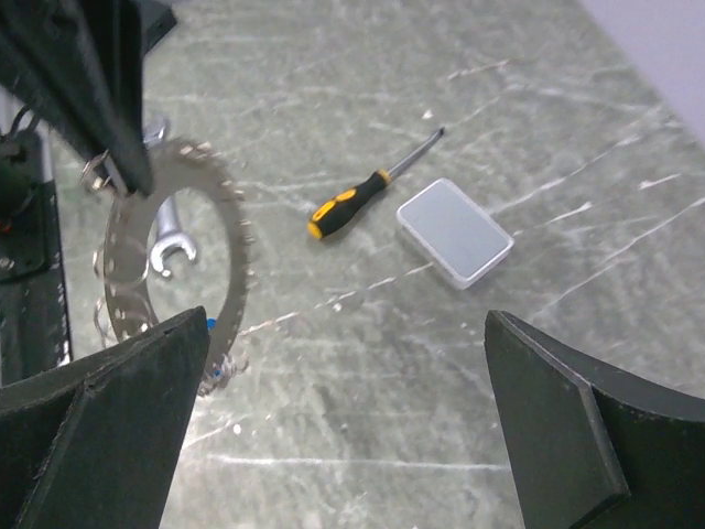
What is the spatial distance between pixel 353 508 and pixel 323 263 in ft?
0.74

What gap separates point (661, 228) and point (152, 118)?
59.0 cm

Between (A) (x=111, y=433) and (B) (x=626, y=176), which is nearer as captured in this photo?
(A) (x=111, y=433)

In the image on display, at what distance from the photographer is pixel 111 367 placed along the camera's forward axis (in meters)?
0.10

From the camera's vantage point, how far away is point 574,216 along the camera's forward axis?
1.626 feet

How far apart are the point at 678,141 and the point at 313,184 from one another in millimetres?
417

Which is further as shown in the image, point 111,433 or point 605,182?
point 605,182

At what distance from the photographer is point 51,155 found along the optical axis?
0.57m

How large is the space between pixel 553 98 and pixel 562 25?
130mm

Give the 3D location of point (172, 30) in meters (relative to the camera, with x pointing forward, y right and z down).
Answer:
(0.654, -0.246, -0.320)

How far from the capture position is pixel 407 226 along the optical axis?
47.8cm

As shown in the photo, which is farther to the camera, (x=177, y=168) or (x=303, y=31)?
(x=303, y=31)

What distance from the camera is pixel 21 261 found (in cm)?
50.3

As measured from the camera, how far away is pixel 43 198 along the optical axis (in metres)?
0.54

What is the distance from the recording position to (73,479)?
0.08 meters

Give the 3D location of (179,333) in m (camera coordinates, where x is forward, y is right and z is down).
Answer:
(0.129, -0.046, 0.018)

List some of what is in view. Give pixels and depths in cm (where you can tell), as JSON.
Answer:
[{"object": "keyring", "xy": [243, 266]}, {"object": "yellow-and-black-handled screwdriver", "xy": [353, 203], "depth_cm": 49.2}, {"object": "flat white box", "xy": [454, 231], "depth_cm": 47.1}, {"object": "grey marbled worktop", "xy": [573, 277], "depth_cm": 46.8}]

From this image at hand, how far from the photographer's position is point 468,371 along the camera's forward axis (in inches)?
17.13
